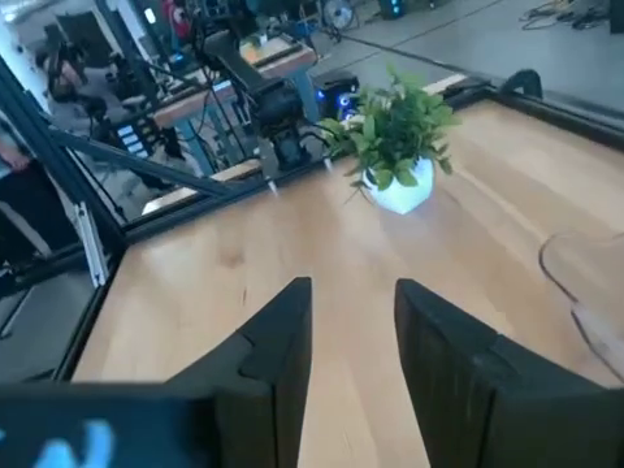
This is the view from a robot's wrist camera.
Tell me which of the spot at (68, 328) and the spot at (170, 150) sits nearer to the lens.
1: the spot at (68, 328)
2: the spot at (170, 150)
1
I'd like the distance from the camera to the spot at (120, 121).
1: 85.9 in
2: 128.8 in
1
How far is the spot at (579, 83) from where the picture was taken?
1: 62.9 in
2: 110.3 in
2
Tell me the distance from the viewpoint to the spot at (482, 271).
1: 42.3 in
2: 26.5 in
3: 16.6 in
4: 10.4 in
3
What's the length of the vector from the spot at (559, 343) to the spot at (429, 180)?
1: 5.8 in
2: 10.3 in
2
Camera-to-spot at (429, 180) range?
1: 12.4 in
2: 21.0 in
2
